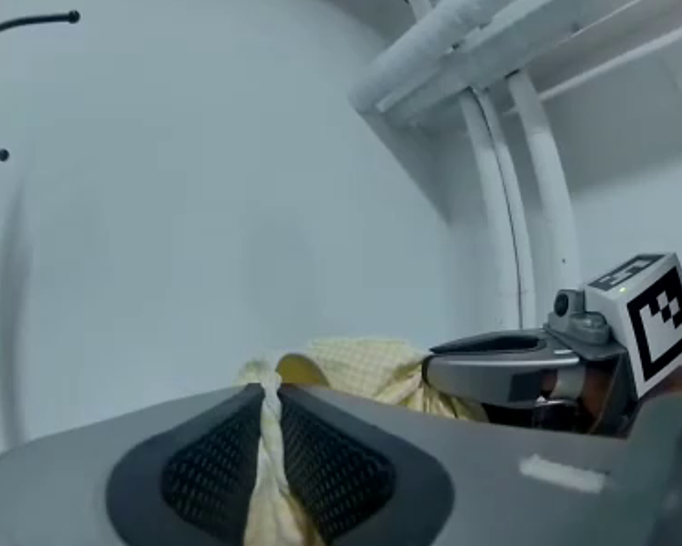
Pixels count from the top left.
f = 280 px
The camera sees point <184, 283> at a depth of 562 mm.
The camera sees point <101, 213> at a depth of 446 mm.
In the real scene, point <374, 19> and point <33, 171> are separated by 1786 mm, point to point.
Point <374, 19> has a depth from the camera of 1256 mm.
